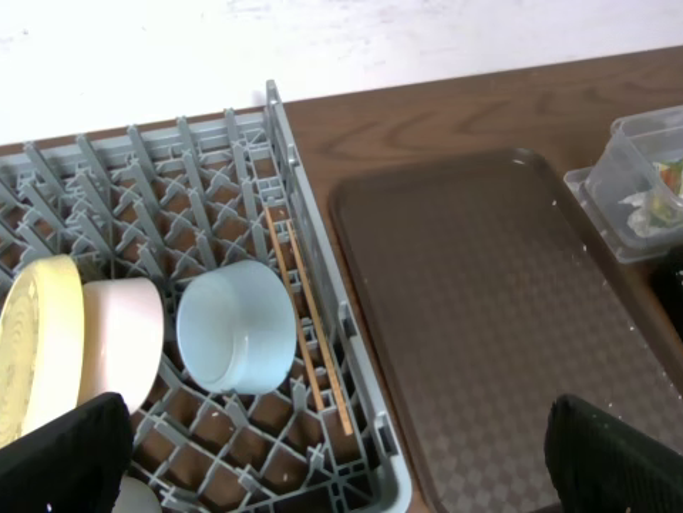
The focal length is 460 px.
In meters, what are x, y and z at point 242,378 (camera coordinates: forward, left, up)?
(0.358, 0.077, -0.095)

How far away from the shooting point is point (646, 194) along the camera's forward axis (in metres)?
0.522

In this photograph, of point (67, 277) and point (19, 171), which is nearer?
point (67, 277)

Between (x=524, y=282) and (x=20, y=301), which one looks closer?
(x=20, y=301)

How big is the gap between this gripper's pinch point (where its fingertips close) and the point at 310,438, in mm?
350

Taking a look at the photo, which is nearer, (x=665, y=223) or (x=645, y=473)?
(x=645, y=473)

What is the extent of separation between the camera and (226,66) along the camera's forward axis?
58.7cm

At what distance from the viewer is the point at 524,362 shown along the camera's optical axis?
475 mm

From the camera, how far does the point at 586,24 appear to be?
0.692 m

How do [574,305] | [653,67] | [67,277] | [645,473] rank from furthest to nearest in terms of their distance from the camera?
[653,67]
[574,305]
[67,277]
[645,473]

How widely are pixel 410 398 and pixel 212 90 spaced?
45.8cm

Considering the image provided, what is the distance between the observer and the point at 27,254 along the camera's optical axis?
19.22 inches

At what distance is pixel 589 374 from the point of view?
472 mm

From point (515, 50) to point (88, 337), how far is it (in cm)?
68.2

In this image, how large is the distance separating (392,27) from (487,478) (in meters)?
0.538

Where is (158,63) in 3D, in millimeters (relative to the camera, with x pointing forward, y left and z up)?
(557, 224, 236)

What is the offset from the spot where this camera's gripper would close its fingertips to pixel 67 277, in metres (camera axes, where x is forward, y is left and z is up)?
(0.230, 0.194, 0.019)

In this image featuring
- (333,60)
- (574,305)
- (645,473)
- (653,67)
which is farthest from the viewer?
(653,67)

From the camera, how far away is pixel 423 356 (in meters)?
0.471

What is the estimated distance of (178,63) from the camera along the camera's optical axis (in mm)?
564

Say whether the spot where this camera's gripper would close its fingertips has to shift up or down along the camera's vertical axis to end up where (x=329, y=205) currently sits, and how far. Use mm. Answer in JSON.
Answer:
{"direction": "up", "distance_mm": 95}

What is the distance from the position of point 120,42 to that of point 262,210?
252 millimetres

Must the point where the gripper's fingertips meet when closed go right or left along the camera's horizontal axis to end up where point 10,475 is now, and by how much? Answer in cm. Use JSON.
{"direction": "left", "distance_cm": 4.5}

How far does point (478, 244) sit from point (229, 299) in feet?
1.025

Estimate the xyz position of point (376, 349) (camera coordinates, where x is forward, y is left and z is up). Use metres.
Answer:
(0.471, -0.035, -0.095)

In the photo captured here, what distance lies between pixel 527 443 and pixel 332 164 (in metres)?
0.387

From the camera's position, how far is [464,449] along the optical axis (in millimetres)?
427
